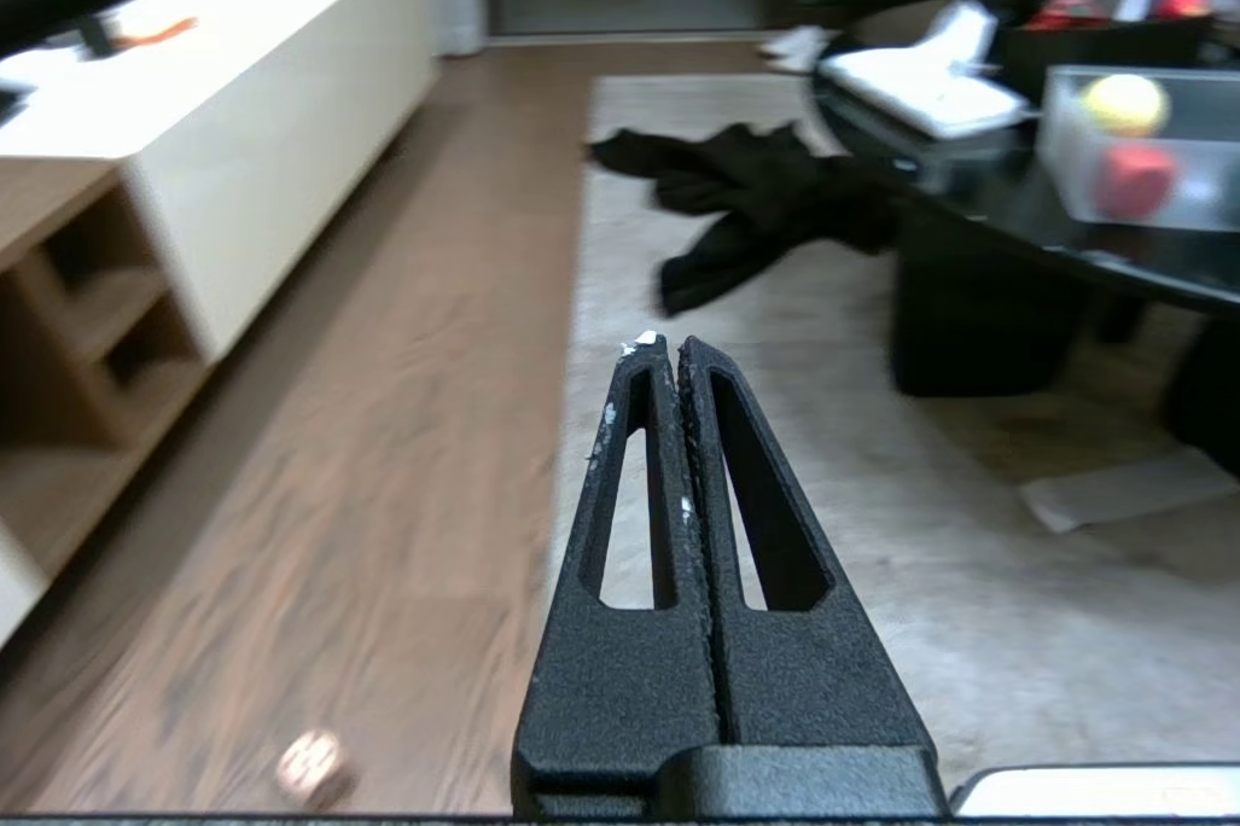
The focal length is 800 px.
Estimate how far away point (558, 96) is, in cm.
202.1
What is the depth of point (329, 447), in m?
1.09
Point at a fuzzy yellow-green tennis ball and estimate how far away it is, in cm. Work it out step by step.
Pixel: (1123, 99)
Endpoints: (1125, 75), (1125, 137)
Span in the image = 137 - 75 = 62 px
Physical span ≈ 5.3 cm
Depth = focal length × physical span / span in the image = 800 × 5.3 / 62 = 68.4 cm
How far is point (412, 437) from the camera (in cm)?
110.3
